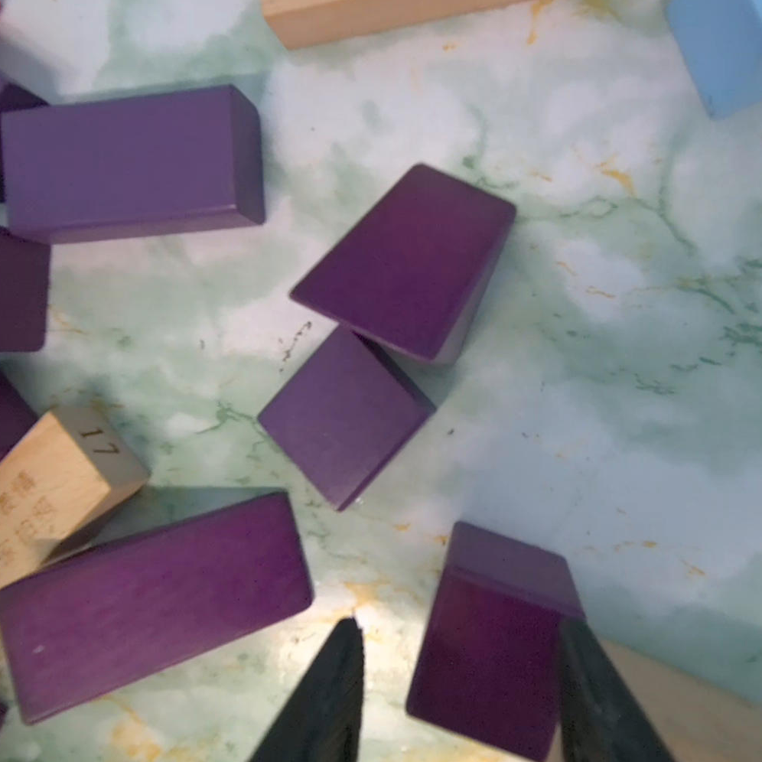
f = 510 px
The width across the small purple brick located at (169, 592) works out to 30 mm.
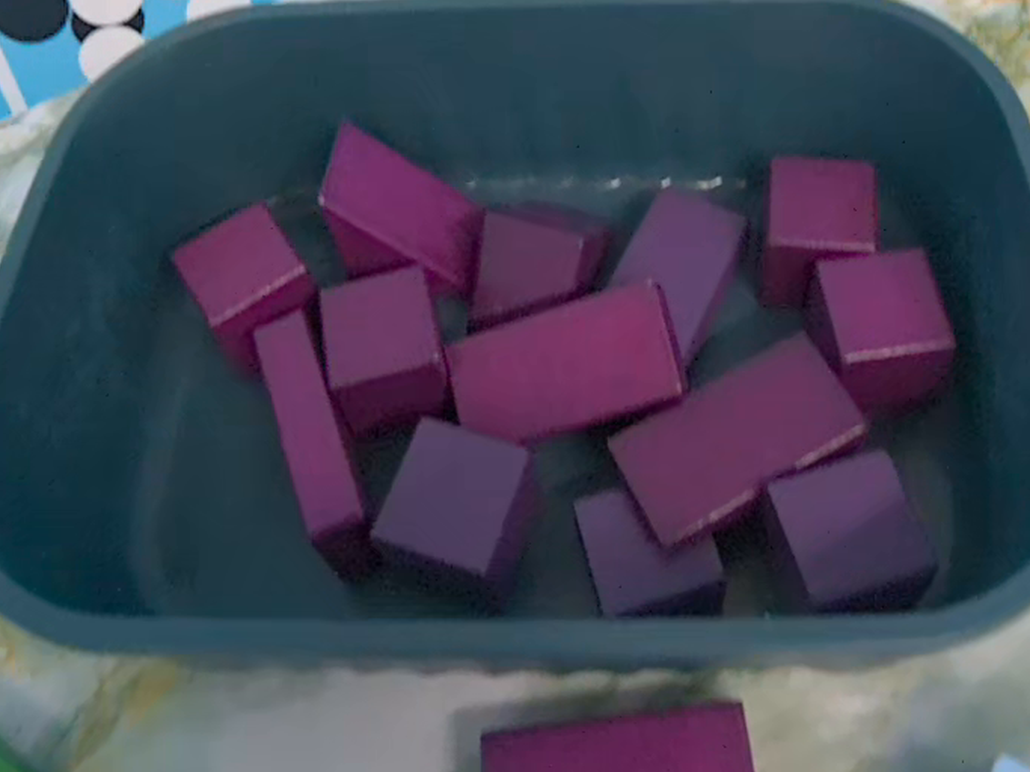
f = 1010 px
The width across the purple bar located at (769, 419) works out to 27 mm.
